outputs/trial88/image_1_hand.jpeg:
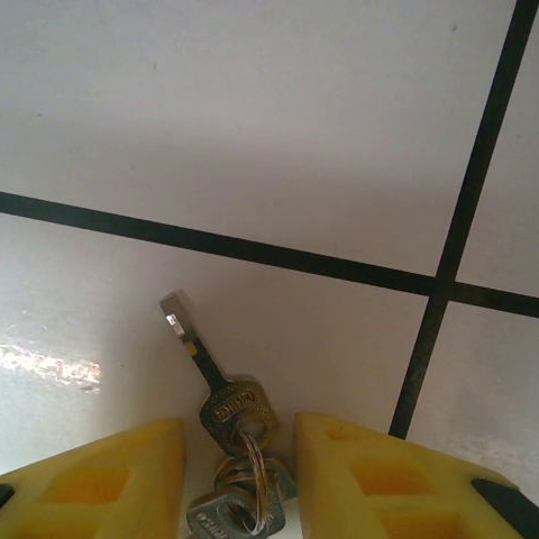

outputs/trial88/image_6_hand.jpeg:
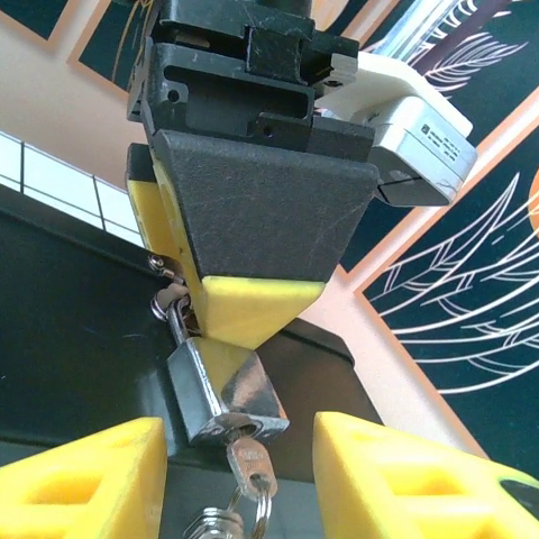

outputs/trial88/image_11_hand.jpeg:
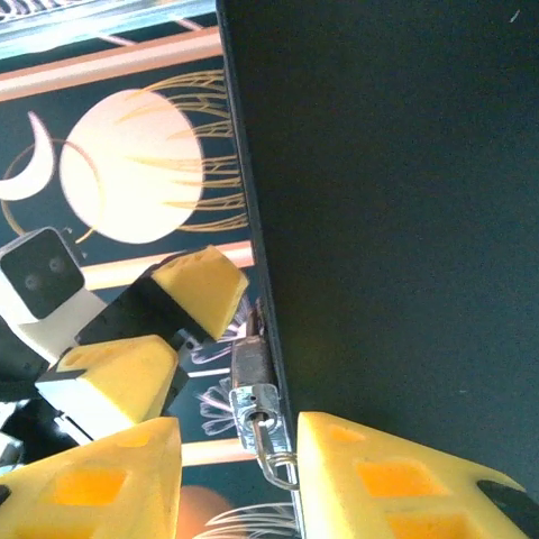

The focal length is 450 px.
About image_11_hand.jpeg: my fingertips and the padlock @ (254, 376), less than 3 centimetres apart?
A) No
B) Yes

A

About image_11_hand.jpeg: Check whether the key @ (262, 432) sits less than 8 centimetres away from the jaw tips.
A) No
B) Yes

B

